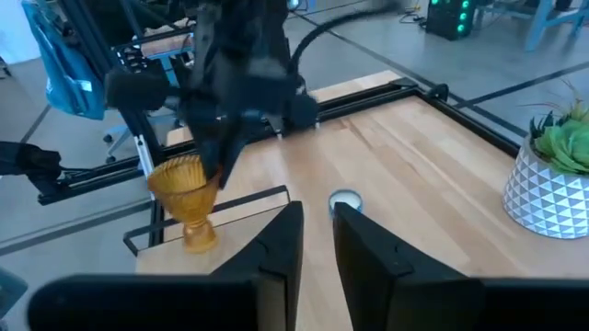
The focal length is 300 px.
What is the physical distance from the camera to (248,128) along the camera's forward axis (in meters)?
0.28

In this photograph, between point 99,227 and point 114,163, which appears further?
point 99,227

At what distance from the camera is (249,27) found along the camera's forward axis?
0.25 metres

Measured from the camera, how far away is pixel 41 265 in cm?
168.7

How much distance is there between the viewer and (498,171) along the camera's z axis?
0.59 m

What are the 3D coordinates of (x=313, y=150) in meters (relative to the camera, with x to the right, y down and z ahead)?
(0.049, -0.035, 0.728)

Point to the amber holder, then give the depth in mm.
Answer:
[187, 199], 283 mm

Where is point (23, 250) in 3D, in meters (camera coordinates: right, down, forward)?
(-1.635, 0.522, 1.796)

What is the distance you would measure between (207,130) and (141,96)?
6.2 cm

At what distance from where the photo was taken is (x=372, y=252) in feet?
0.23

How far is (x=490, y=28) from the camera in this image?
145.27 inches

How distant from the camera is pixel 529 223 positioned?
0.47 metres

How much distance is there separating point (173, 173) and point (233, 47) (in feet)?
0.45

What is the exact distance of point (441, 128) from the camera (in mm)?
723

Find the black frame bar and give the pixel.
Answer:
(216, 211)

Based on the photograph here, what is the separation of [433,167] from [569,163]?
24.9cm

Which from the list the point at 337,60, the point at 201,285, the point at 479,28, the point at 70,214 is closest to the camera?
the point at 201,285

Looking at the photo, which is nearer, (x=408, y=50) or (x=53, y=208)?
(x=53, y=208)

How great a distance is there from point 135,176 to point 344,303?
57.6 centimetres
